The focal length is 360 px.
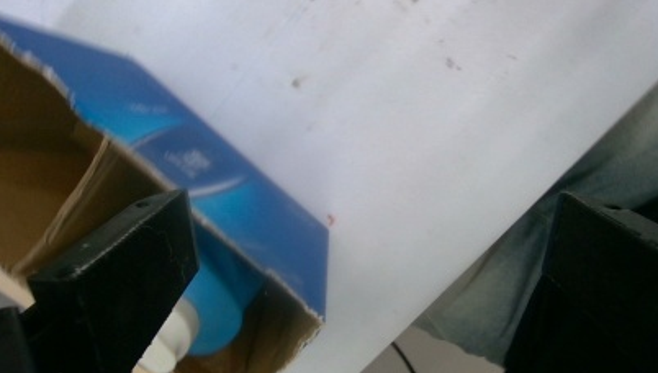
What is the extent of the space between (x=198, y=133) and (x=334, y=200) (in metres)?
0.14

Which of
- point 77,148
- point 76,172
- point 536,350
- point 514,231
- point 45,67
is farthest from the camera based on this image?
point 514,231

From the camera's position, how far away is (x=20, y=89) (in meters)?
0.26

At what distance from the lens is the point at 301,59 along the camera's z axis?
327 millimetres

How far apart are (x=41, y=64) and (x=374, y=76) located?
24.3 cm

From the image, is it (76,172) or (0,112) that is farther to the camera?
(76,172)

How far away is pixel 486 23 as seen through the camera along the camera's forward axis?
32.1 cm

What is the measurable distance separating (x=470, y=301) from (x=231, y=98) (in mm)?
397

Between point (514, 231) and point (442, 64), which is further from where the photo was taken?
point (514, 231)

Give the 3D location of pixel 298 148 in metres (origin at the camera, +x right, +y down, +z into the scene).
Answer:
(-0.029, -0.037, 0.344)

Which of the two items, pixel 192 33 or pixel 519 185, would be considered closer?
pixel 192 33

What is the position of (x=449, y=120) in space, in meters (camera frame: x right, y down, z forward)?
(0.115, -0.064, 0.339)

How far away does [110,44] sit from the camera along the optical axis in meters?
0.32

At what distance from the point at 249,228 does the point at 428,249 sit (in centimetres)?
21.5

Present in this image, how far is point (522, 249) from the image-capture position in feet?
1.58

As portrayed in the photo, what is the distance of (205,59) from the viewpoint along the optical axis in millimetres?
327

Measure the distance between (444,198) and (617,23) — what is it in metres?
0.22

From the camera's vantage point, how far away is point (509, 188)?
35.4 cm

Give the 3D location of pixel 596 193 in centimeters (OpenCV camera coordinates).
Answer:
(35.0, 1.0, 45.5)

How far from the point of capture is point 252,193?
10.89 inches

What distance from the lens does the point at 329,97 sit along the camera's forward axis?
33.4 centimetres

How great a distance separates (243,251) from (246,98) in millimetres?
187

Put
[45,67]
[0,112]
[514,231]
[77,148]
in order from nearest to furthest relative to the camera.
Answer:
[45,67] → [0,112] → [77,148] → [514,231]
